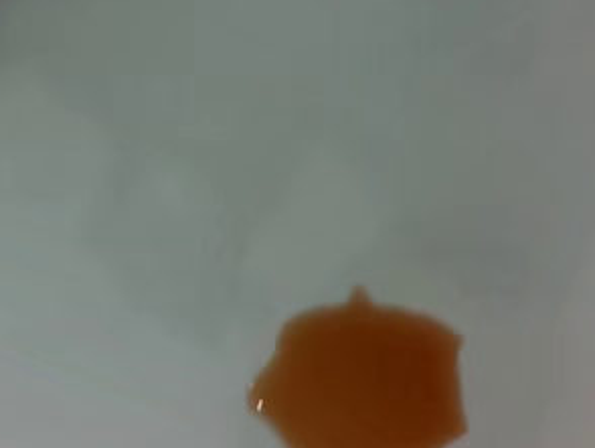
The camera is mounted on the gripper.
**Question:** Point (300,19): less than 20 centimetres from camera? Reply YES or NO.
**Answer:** NO

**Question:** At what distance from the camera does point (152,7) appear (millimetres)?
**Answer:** about 327 millimetres

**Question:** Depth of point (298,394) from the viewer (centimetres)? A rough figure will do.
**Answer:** about 31 centimetres

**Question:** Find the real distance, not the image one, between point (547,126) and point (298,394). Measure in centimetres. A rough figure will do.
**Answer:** about 9 centimetres

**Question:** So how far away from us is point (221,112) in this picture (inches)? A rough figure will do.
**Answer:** about 13 inches

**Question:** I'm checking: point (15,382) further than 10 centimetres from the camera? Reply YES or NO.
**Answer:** YES

